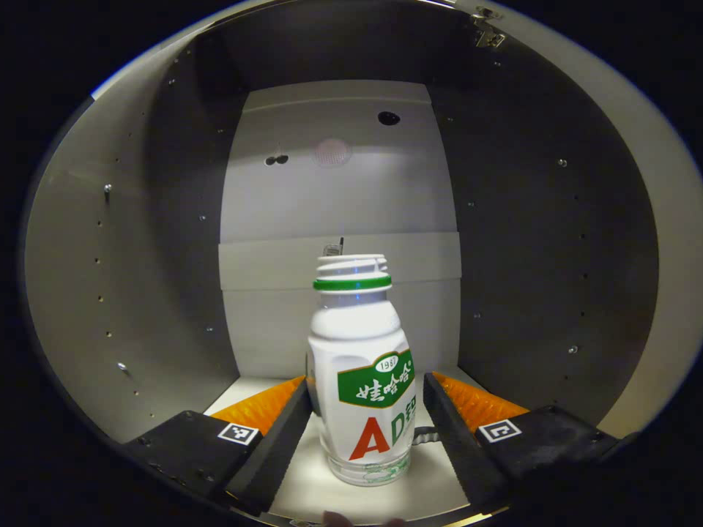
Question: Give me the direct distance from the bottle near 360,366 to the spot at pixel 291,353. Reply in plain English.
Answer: It comes to 26.9 cm.

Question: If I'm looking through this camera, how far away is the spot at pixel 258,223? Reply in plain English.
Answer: Its depth is about 32.0 cm.

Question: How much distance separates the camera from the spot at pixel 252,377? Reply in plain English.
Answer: Its depth is about 31.5 cm.

